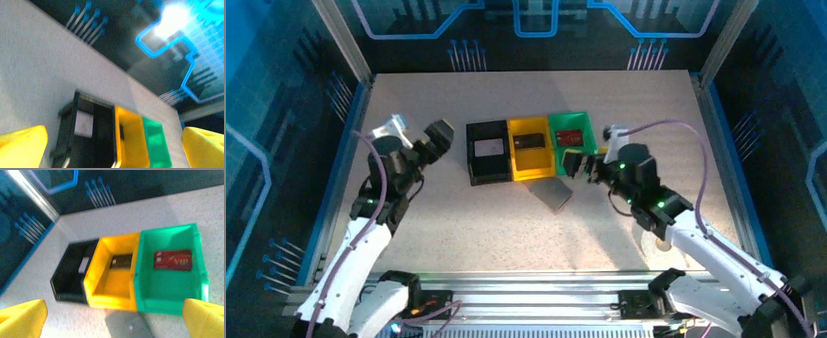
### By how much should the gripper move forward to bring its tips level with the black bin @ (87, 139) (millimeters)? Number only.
176

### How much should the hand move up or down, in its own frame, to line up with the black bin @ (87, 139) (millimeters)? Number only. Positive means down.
213

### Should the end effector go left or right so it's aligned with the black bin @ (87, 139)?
left

